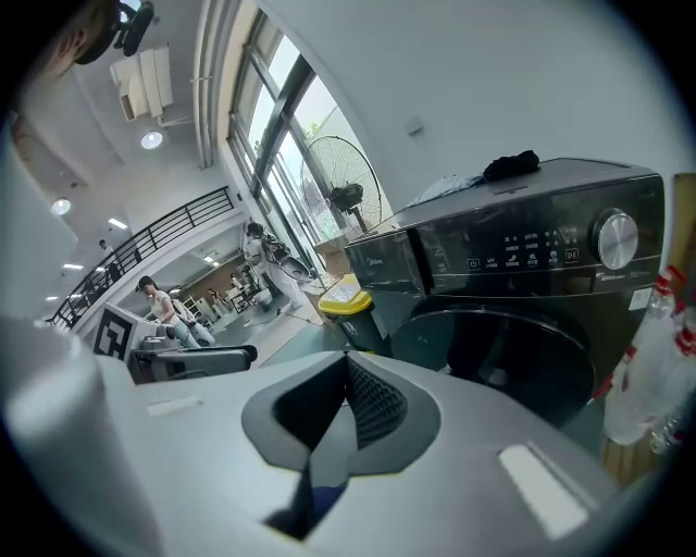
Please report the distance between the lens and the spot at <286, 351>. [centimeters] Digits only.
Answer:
167
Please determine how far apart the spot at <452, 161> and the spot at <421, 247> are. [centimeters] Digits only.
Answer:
82
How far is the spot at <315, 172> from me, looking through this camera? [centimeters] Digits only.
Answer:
189
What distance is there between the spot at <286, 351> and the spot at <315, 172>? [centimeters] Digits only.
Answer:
220
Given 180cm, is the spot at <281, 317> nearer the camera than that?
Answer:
no
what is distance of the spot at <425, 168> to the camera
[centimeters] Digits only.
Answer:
80
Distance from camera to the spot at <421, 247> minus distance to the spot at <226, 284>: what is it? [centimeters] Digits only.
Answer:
-548
